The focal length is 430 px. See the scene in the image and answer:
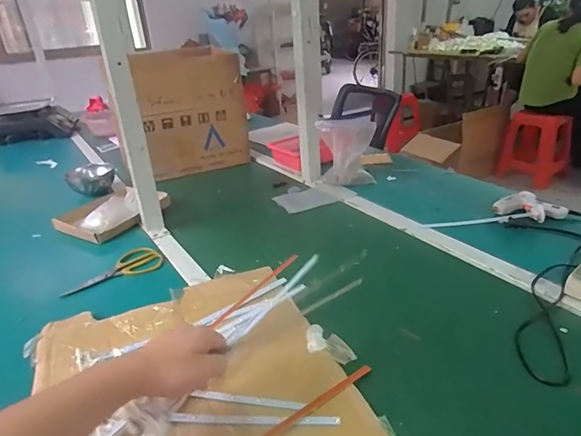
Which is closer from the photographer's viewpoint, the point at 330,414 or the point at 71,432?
the point at 71,432

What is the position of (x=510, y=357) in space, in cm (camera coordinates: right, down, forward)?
(30.2, 19.1, 57.8)

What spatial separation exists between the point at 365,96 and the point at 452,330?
153.8 cm

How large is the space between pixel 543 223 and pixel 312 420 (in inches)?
26.27

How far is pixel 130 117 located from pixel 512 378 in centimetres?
79.6

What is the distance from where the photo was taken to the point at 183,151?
4.298 ft

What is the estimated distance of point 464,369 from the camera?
592mm

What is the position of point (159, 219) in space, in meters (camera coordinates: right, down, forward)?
(-0.292, 0.003, 0.956)

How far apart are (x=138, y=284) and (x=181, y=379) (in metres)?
0.465

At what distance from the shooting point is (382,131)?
5.534 feet

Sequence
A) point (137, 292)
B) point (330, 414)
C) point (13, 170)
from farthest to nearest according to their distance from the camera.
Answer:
point (13, 170), point (137, 292), point (330, 414)

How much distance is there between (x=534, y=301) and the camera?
2.091 ft

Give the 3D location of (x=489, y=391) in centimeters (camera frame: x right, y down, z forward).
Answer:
(26.5, 23.1, 56.3)

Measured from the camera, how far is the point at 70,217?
39.81 inches

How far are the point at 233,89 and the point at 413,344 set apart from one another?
3.097 feet

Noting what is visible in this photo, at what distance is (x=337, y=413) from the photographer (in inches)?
19.32

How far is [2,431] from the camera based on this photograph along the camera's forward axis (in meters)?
0.309

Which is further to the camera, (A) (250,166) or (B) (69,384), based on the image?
(A) (250,166)

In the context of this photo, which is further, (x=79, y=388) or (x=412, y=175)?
(x=412, y=175)

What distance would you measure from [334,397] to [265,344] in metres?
0.138

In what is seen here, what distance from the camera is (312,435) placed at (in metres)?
0.470

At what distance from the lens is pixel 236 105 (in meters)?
1.320

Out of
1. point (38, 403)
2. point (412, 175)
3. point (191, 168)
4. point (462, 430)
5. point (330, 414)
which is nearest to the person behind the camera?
point (38, 403)
